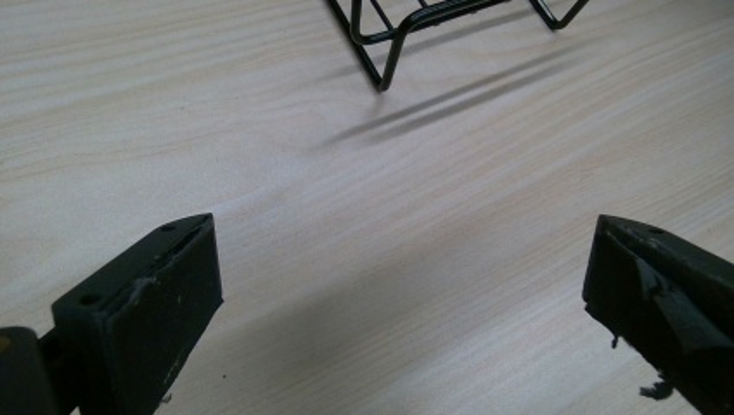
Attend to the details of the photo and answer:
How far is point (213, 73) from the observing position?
160 mm

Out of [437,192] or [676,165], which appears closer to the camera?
[437,192]

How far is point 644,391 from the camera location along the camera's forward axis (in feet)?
0.470

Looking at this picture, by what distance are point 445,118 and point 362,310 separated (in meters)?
0.093

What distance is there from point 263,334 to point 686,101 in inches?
9.34

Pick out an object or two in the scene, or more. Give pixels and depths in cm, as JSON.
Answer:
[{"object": "rack", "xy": [393, 33], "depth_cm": 13.5}]

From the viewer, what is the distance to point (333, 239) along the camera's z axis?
14.6 cm

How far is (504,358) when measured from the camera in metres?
0.141

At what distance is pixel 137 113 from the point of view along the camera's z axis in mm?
149

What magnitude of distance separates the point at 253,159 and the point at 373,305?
2.92 inches

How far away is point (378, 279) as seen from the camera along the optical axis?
0.471ft

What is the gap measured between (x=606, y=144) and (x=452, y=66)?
0.083 metres

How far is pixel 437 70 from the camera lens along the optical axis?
17.8cm

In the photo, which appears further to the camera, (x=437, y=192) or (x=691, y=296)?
(x=437, y=192)

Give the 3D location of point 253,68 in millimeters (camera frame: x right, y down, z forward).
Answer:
(-50, -61, 164)

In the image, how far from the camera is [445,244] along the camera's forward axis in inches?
5.99

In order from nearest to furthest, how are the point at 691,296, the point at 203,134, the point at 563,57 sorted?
1. the point at 691,296
2. the point at 203,134
3. the point at 563,57

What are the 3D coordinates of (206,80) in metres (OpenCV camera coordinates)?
(-0.068, -0.054, 0.158)
